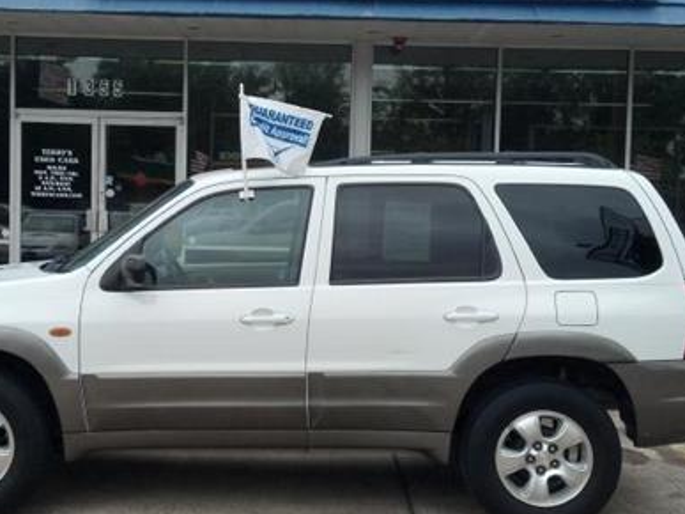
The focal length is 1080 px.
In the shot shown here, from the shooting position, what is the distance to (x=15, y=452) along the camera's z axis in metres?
5.29

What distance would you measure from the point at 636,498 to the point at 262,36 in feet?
26.8

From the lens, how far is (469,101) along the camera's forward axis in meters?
13.2

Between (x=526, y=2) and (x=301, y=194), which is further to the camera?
(x=526, y=2)

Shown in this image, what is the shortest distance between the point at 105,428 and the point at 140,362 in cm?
39

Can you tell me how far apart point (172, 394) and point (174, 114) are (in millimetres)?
8092

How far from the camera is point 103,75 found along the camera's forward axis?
12.9 m

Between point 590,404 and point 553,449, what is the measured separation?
0.29m

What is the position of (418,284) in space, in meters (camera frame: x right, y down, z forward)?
(0.38, 0.14, 5.46)

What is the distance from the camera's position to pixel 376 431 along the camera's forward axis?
546 centimetres

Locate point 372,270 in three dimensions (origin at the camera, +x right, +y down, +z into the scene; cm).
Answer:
(15, 7, 549)

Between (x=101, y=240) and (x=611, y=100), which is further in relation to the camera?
(x=611, y=100)

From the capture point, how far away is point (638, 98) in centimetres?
1318

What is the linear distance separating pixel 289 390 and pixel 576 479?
1504 millimetres

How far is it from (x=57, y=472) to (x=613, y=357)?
3278 mm

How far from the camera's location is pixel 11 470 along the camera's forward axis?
5295 mm

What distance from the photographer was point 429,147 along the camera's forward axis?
43.5 ft

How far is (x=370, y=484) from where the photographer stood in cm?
630

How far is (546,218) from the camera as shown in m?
5.60

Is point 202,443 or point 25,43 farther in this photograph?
point 25,43

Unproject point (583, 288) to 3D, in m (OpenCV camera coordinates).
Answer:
(1.20, 0.16, 5.49)
